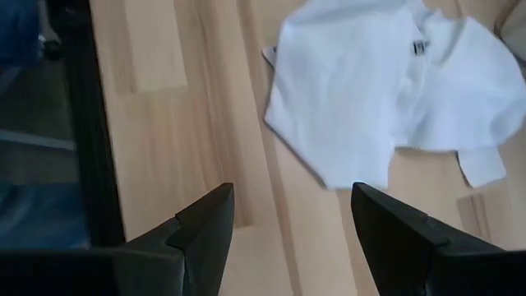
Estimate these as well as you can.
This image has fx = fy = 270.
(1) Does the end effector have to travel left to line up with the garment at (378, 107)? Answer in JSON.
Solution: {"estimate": false}
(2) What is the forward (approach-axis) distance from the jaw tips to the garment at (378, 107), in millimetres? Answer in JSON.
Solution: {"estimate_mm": 69}
